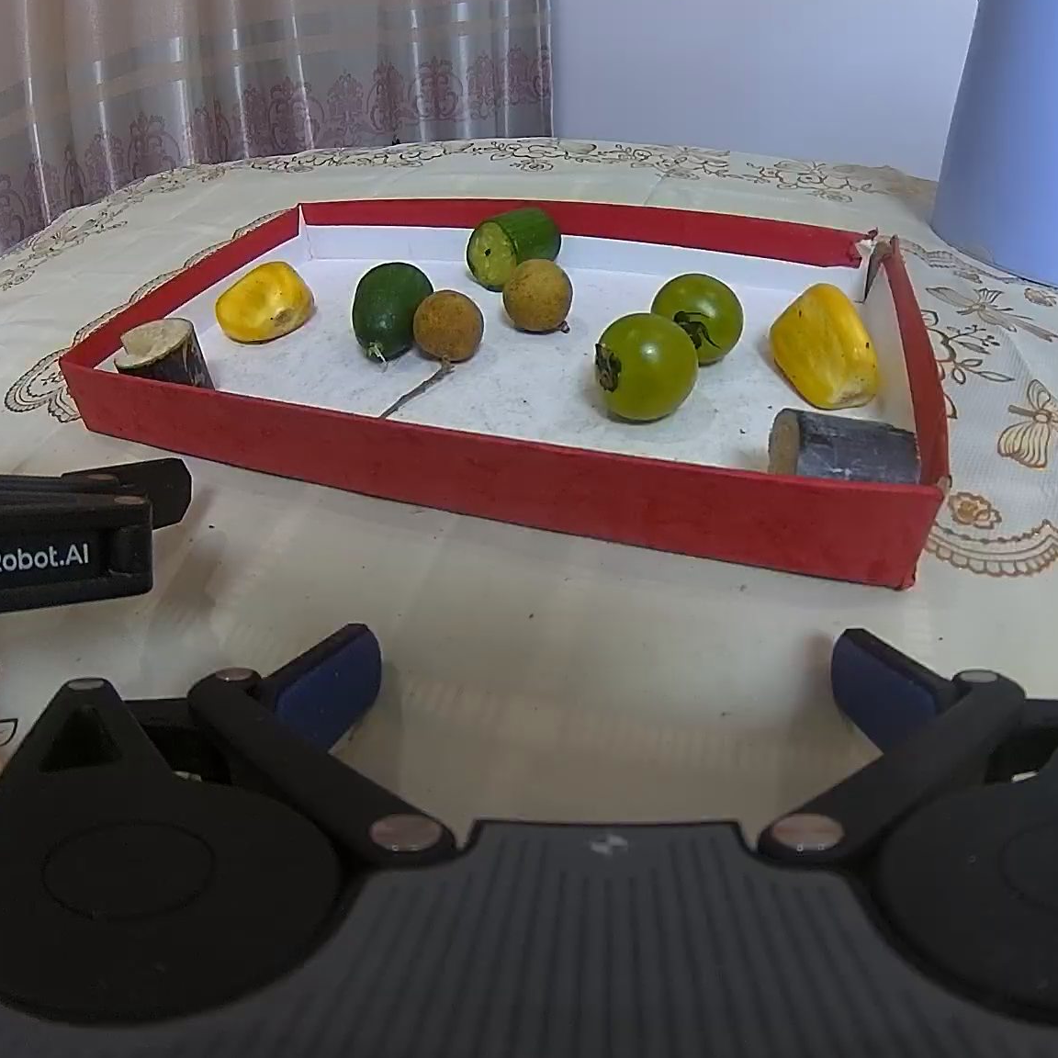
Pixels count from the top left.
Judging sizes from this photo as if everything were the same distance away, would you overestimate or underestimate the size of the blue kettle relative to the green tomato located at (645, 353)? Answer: Underestimate.
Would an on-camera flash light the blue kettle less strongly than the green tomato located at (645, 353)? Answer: Yes.
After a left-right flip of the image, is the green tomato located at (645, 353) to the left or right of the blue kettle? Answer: Right.
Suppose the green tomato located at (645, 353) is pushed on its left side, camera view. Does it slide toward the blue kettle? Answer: Yes.
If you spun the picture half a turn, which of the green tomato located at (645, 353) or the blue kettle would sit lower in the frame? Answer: The blue kettle.
